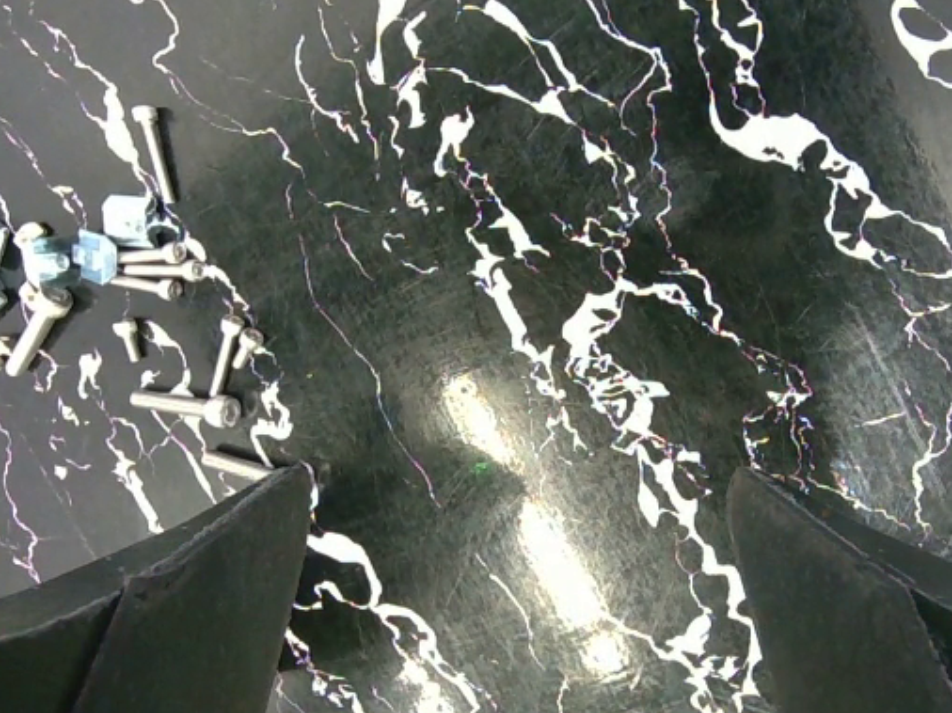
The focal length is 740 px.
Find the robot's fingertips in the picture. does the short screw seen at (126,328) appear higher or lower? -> higher
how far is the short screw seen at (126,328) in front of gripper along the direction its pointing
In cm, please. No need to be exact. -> roughly 13 cm
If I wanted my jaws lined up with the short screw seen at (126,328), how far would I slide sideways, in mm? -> 157 mm to the left
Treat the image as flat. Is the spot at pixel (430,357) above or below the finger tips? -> above
